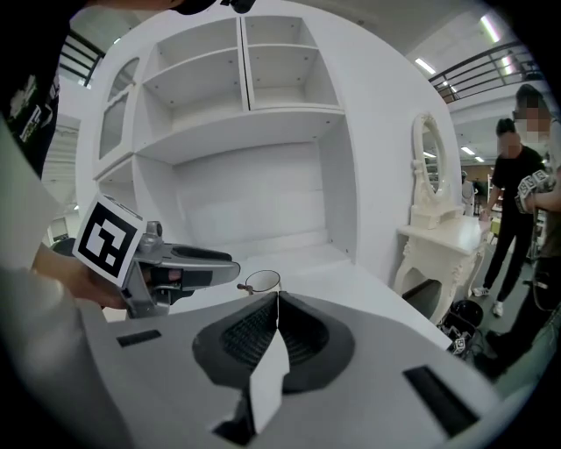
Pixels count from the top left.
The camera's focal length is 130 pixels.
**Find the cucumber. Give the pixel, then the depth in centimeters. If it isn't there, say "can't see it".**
can't see it

